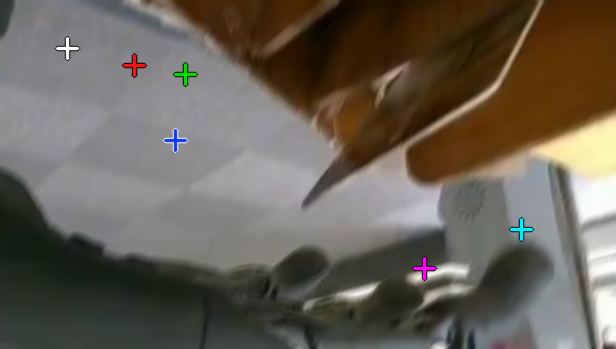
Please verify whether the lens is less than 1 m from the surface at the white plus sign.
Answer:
No.
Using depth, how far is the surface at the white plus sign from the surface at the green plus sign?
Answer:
Approximately 0.30 m.
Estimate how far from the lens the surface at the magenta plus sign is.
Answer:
Approximately 3.20 m.
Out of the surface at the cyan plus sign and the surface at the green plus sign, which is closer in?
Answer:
The surface at the cyan plus sign.
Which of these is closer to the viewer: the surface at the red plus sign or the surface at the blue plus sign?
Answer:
The surface at the red plus sign.
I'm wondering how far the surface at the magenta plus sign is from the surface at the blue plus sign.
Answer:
Approximately 1.67 m.
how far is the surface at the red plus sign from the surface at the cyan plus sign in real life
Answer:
Approximately 1.12 m.
